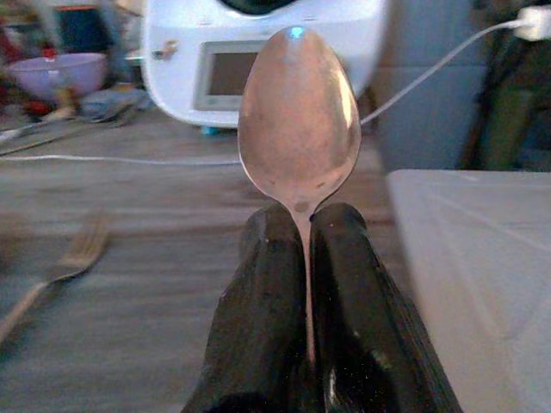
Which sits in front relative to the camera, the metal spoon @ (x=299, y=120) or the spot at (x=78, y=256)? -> The metal spoon @ (x=299, y=120)
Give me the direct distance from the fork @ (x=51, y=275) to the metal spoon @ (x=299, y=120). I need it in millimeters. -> 186 millimetres
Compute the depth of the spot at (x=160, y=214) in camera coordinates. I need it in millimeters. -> 266 millimetres
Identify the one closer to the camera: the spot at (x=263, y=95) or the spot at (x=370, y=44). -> The spot at (x=263, y=95)
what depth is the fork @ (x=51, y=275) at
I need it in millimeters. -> 210 millimetres
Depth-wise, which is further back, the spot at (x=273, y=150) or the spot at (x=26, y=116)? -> The spot at (x=26, y=116)
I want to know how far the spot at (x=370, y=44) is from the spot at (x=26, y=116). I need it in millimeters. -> 462 millimetres
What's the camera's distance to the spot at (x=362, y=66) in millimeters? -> 364 millimetres
